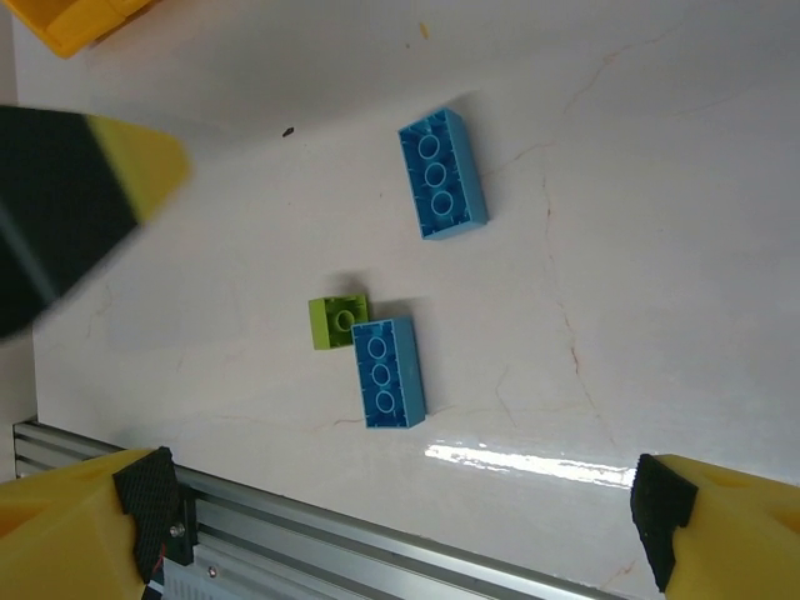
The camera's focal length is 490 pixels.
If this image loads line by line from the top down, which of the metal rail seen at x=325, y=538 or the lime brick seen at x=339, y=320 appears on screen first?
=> The lime brick.
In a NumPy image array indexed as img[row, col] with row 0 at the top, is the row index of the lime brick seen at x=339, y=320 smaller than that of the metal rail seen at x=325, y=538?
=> Yes.
